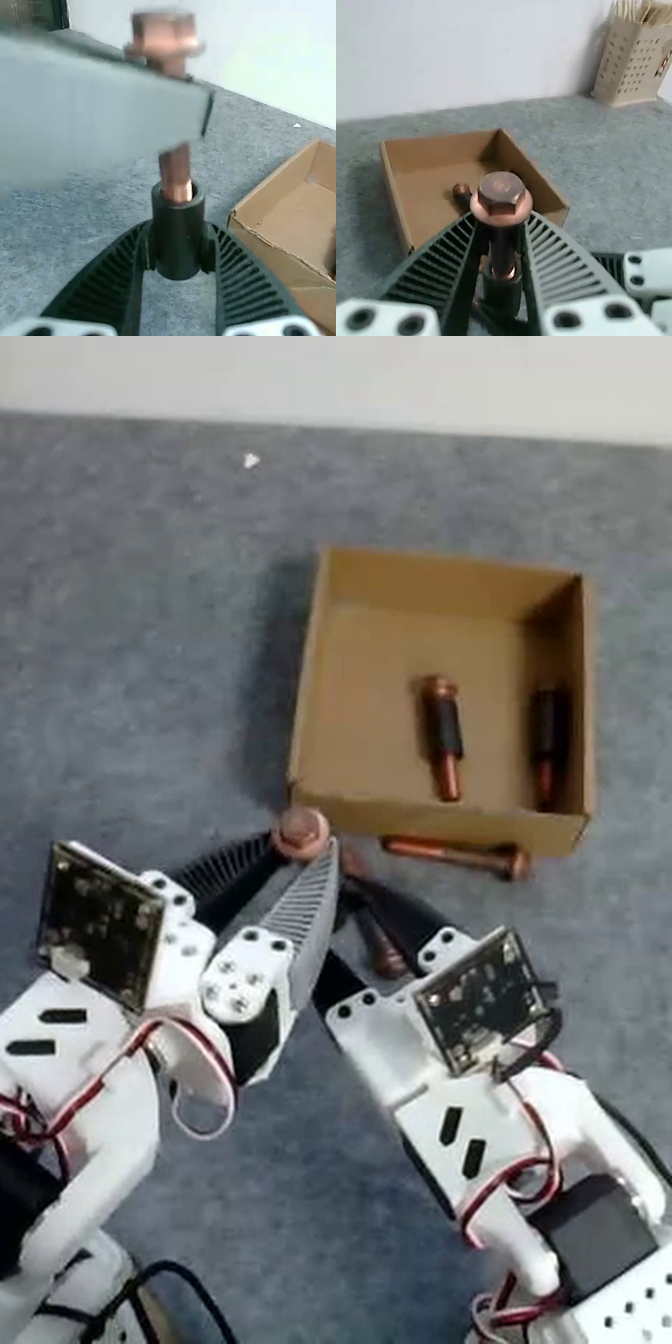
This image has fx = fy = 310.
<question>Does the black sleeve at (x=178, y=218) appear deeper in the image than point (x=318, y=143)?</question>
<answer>No.</answer>
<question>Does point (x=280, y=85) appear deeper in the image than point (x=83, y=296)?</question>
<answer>Yes.</answer>
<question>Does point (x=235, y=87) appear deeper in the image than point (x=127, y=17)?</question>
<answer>No.</answer>
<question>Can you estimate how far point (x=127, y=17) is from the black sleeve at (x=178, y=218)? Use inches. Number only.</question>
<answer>23.5</answer>
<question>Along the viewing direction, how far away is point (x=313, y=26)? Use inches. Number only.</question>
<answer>15.9</answer>
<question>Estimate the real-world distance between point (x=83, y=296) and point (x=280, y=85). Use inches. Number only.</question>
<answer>18.1</answer>
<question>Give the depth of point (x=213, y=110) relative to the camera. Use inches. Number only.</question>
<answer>18.4</answer>
